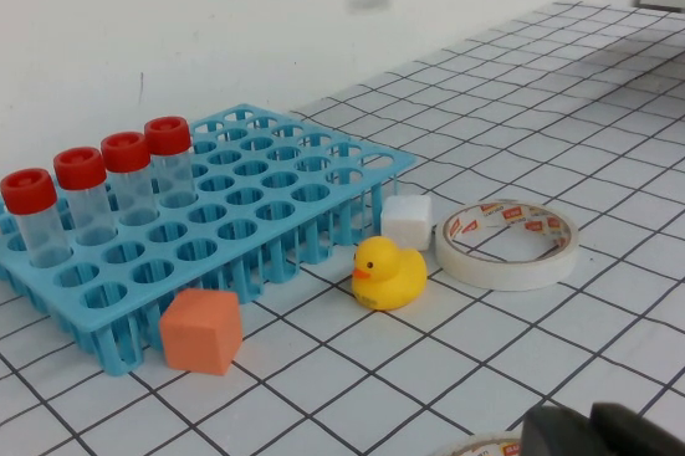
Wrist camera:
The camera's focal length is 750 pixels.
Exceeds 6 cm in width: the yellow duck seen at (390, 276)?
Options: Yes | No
No
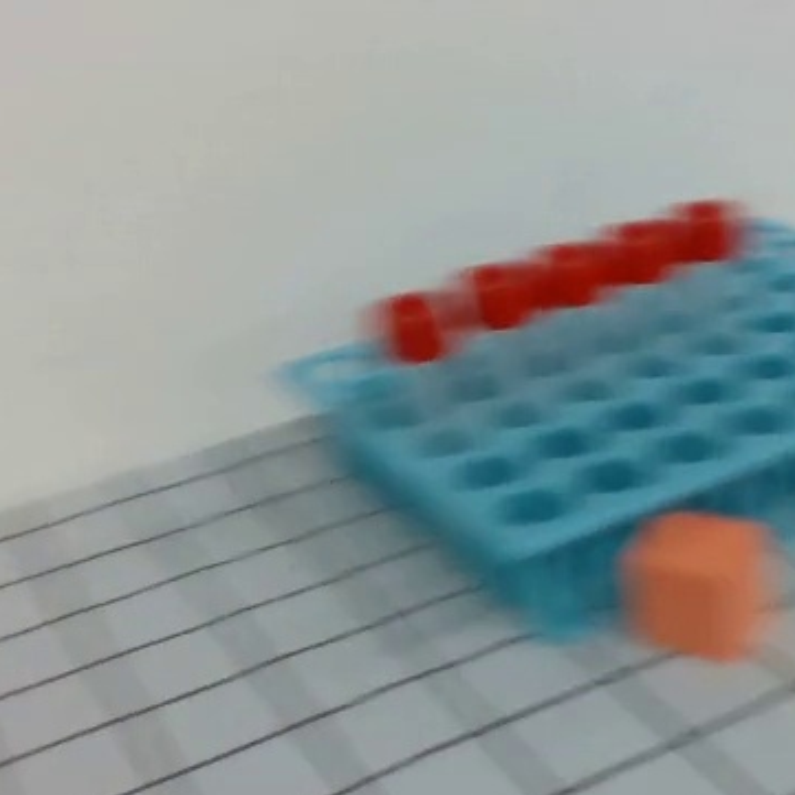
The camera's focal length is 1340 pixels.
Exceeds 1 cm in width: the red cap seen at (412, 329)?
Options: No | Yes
Yes
